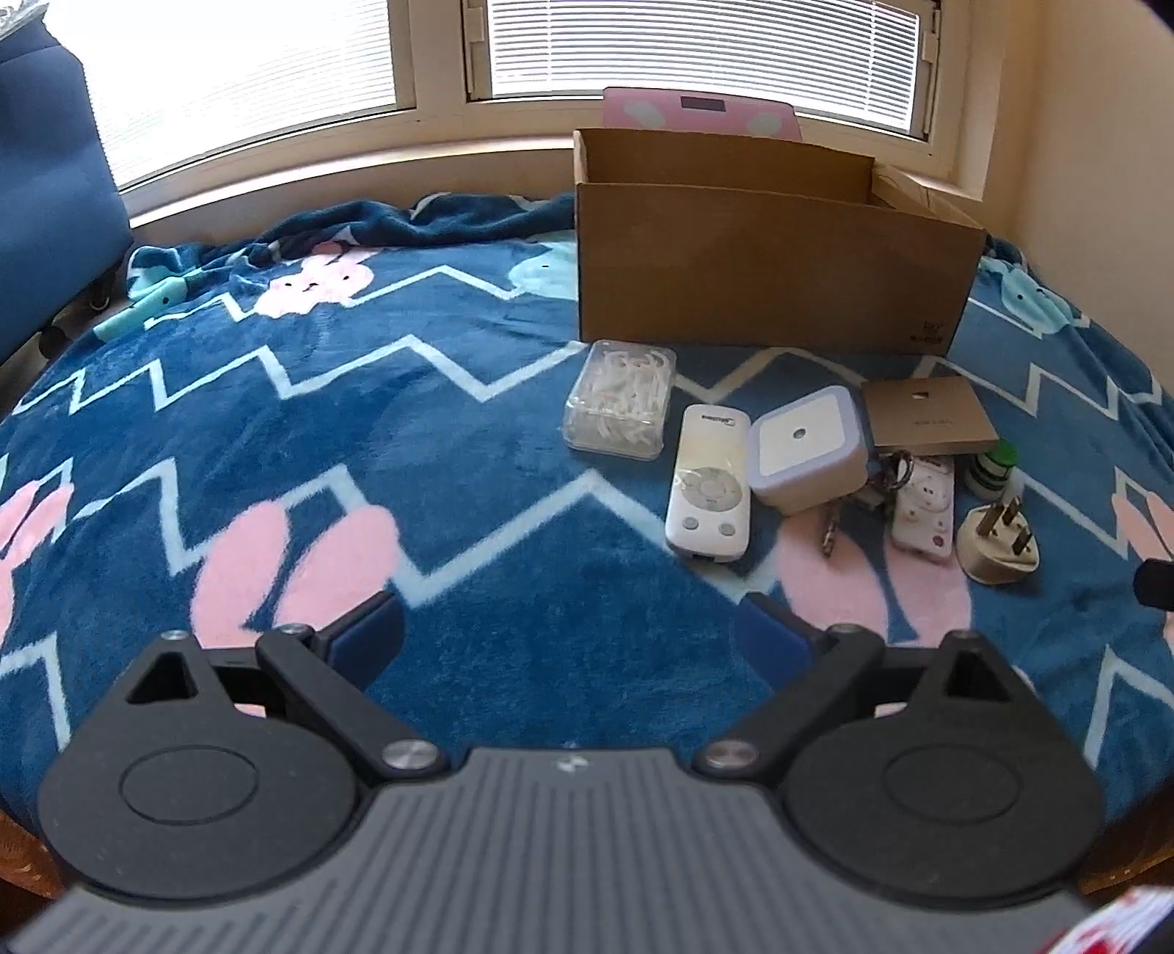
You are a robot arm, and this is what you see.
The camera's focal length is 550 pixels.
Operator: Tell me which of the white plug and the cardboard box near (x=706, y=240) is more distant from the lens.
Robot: The cardboard box.
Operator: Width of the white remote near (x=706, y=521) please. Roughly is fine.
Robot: 40 mm.
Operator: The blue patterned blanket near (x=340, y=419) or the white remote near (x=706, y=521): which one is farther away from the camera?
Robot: The blue patterned blanket.
